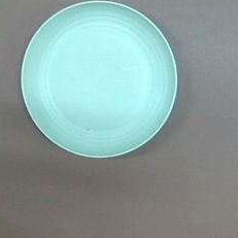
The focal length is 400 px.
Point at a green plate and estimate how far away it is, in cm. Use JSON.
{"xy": [99, 78], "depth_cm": 59.4}
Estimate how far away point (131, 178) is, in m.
0.619
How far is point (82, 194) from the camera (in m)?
0.622
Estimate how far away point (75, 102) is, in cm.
59.7
